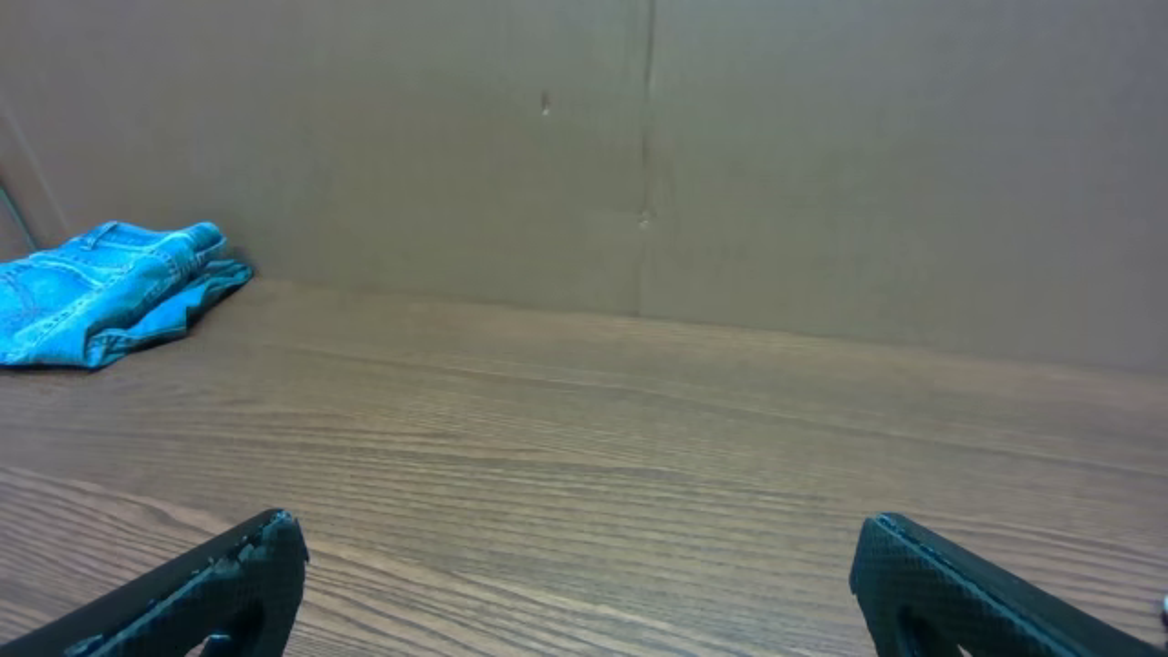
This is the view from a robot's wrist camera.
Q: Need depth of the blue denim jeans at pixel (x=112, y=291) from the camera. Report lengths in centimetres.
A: 58 centimetres
